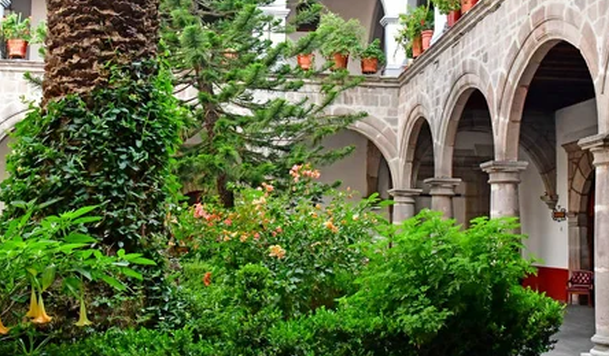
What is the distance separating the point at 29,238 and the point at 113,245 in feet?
1.86

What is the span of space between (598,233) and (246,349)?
3809mm

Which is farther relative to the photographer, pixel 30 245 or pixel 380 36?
pixel 380 36

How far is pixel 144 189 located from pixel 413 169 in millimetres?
9305

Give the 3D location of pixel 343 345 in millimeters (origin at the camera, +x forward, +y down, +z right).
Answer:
(3108, 709, 165)

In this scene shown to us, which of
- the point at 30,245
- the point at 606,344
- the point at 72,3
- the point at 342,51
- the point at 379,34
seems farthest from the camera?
the point at 379,34

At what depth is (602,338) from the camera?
569cm

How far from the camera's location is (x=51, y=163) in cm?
351

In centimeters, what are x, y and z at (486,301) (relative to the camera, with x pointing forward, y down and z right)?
(318, 54, 79)

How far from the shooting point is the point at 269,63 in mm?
9055

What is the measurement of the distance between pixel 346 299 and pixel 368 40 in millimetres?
12993

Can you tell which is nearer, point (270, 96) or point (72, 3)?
point (72, 3)

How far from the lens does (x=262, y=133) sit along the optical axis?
928 cm

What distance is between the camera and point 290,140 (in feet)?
32.1

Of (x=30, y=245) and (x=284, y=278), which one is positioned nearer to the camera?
(x=30, y=245)

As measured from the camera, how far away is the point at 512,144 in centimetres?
787

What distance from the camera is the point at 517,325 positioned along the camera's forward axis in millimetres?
3236

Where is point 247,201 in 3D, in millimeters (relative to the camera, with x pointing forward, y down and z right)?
(5270, 171, -404)

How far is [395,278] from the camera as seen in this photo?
3212mm

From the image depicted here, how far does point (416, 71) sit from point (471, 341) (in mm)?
8608

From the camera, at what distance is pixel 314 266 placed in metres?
4.56

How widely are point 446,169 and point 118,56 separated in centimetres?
721

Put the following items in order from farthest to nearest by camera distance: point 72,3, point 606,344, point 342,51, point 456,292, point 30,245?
point 342,51
point 606,344
point 72,3
point 456,292
point 30,245
